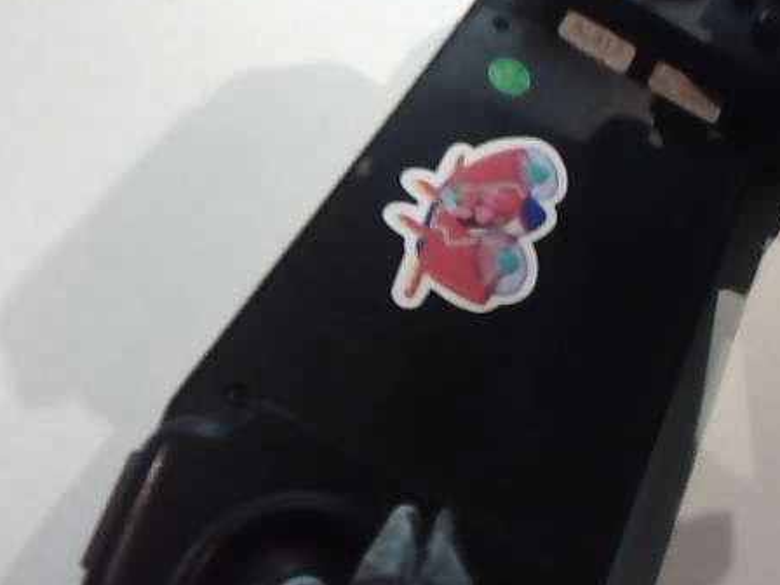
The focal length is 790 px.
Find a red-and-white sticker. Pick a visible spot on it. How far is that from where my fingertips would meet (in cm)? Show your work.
Where the fingertips would meet: at (421, 547), depth ≈ 9.5 cm
Red-and-white sticker: at (476, 221), depth ≈ 16.1 cm
Forward = object depth − fingertip depth = 16.1 − 9.5 = 6.6 cm
Right of the fingertips ≈ 0.5 cm
Down from the fingertips ≈ -4.0 cm
Total distance = √(forward² + right² + down²) = √(6.6² + 0.5² + (-4.0)²) = 7.7 cm
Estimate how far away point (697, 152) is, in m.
0.187
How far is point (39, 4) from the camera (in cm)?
18.1
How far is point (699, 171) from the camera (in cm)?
18.4
